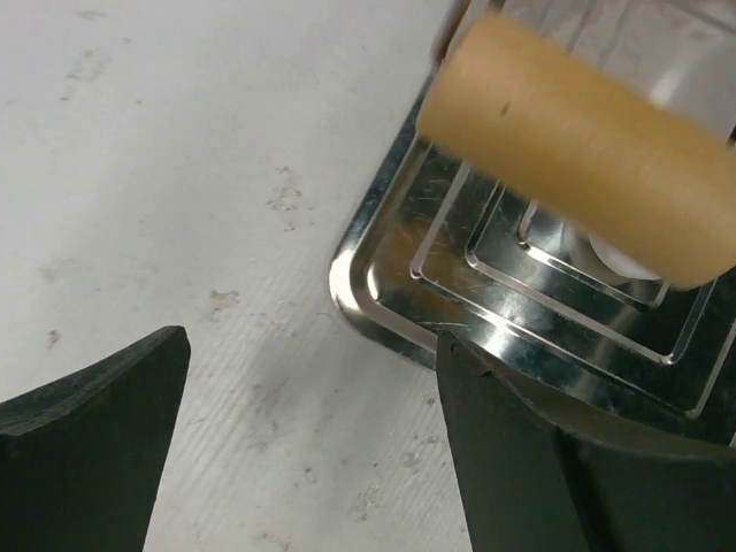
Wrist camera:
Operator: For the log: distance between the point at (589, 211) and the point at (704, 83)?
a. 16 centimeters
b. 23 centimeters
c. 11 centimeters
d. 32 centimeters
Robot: b
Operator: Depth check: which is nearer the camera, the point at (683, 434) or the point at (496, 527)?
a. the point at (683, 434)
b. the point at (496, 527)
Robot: b
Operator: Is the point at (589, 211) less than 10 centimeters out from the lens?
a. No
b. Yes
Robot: a
